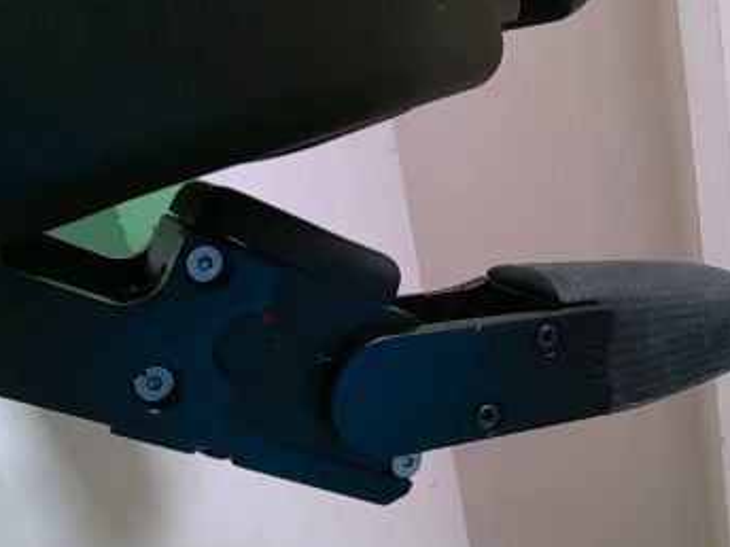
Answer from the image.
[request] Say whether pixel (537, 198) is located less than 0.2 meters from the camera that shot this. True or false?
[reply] false
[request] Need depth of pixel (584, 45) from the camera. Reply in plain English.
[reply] The camera is 0.514 meters from pixel (584, 45).
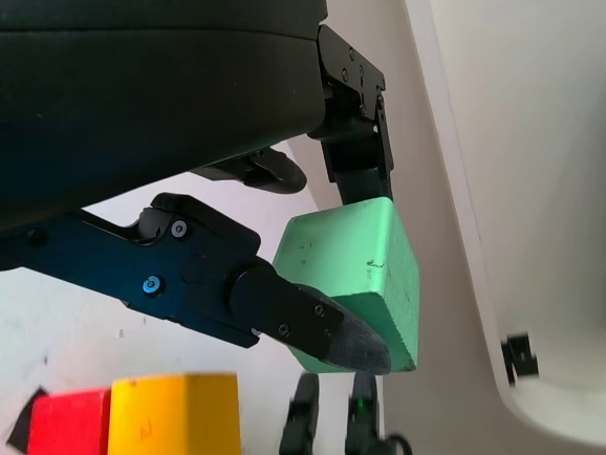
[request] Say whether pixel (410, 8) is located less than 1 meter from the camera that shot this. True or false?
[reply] true
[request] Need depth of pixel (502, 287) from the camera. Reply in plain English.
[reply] The camera is 0.732 meters from pixel (502, 287).
